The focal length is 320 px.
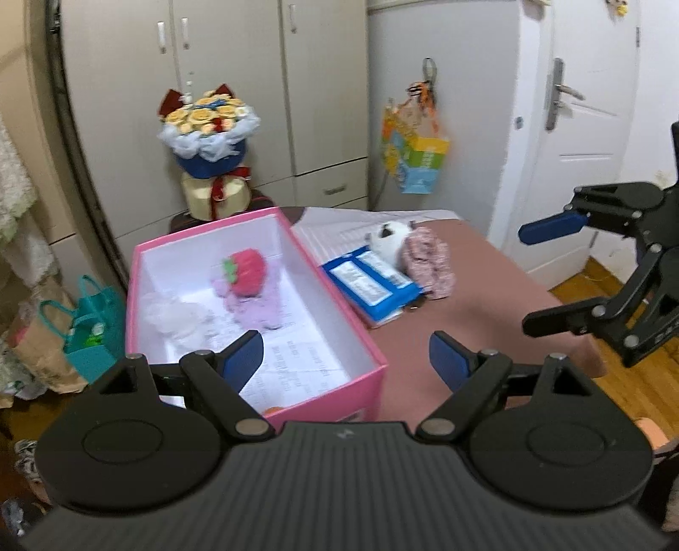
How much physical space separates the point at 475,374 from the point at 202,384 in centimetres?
7.8

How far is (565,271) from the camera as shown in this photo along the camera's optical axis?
1315mm

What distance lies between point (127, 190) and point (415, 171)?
0.924 metres

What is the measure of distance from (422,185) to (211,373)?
3.152ft

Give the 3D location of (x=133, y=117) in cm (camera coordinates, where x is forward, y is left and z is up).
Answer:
(73.2, 63.6, 43.9)

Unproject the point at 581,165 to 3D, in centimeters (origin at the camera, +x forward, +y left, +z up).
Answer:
(89.1, -88.8, 35.6)

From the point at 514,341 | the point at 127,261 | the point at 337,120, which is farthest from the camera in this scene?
the point at 337,120

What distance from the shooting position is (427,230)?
1.387 feet

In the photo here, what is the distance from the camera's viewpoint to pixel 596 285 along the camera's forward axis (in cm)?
136.3

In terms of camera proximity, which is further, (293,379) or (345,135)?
(345,135)

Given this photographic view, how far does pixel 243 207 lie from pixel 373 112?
69.3cm

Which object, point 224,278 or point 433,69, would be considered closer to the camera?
point 224,278

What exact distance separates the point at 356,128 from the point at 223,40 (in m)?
0.643

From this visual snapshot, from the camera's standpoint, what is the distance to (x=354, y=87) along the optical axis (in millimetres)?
1095

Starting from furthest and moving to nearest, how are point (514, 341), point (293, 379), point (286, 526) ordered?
point (514, 341)
point (293, 379)
point (286, 526)

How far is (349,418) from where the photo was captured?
257 mm

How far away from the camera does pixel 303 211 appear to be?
671 millimetres

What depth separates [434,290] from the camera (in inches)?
17.03

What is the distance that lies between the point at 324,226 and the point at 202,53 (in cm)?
70.9

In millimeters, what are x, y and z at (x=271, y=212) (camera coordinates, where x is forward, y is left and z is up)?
(430, 99, 68)

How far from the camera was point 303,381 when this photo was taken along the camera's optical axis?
0.334 metres

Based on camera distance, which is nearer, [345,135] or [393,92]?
[393,92]

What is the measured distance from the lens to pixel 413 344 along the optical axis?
38.0 centimetres
